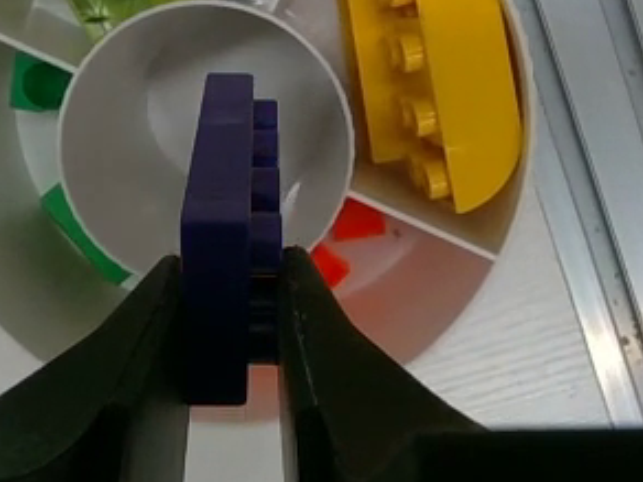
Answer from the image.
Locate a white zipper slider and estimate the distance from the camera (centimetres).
The camera can't see the white zipper slider from here.
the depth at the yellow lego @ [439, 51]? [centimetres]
In this image, the depth of the yellow lego @ [439, 51] is roughly 20.1 centimetres.
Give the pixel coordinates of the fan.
I don't see the fan anywhere in the frame.
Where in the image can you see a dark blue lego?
[221, 174]
